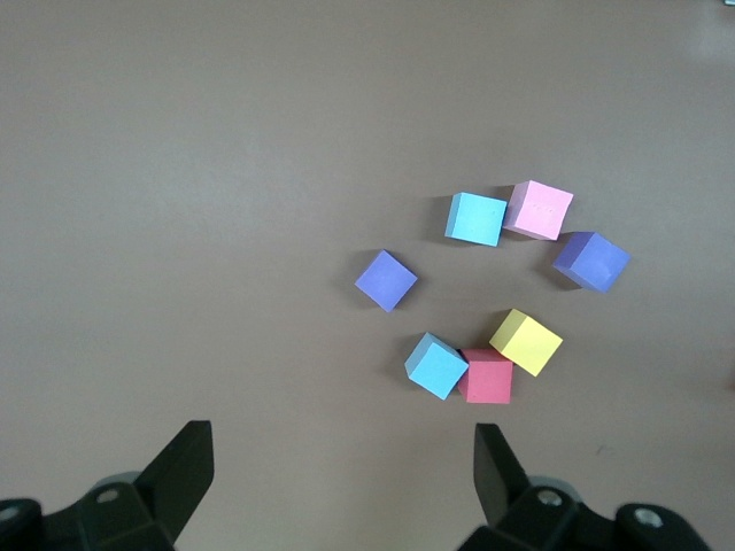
Prompt: I'm wondering whether the blue block at (476, 215) is less wide than 8.9 centimetres. True or false?
Response: True

Prompt: How about the pink block at (536, 207), does it exceed 4 centimetres across? True or false?
Response: True

Prompt: How far is the pink block at (536, 207) from me, looking through this camera? Measure in centimeters.
Response: 58.0

